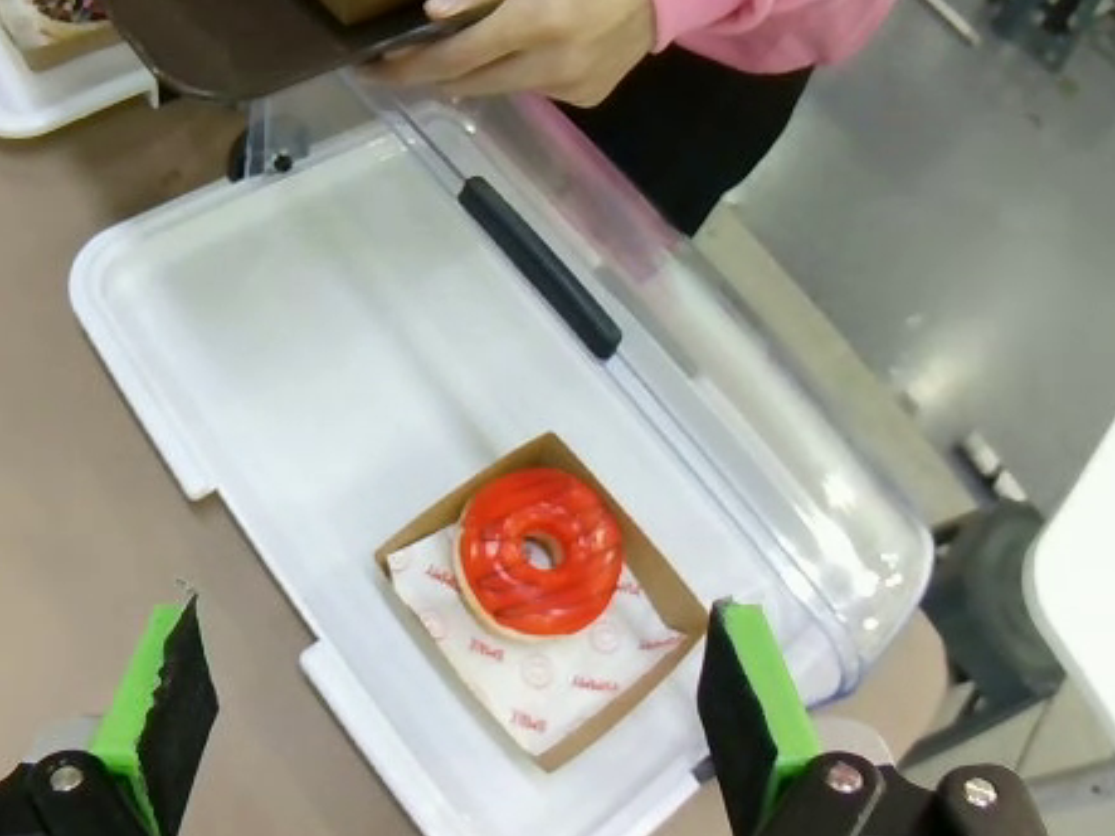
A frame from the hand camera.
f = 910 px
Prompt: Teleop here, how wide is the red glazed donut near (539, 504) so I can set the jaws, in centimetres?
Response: Maybe 8.8cm.

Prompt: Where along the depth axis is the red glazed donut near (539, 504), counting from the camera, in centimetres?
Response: Approximately 48.0cm.

